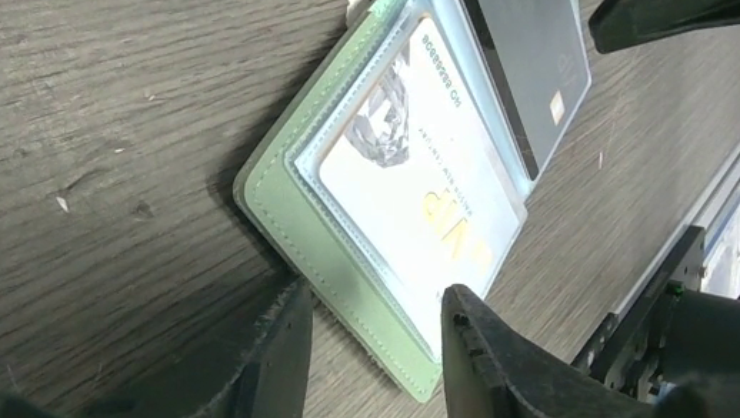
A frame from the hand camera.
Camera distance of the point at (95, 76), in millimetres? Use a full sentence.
The camera sees the point at (95, 76) at a depth of 106 millimetres.

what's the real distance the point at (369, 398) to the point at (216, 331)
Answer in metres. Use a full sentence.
The actual distance between the point at (369, 398) and the point at (216, 331) is close to 0.06 metres.

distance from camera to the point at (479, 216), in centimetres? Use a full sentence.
The point at (479, 216) lies at roughly 19 centimetres from the camera.

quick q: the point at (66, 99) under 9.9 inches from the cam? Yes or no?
Yes.

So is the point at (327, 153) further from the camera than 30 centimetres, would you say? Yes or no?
No.

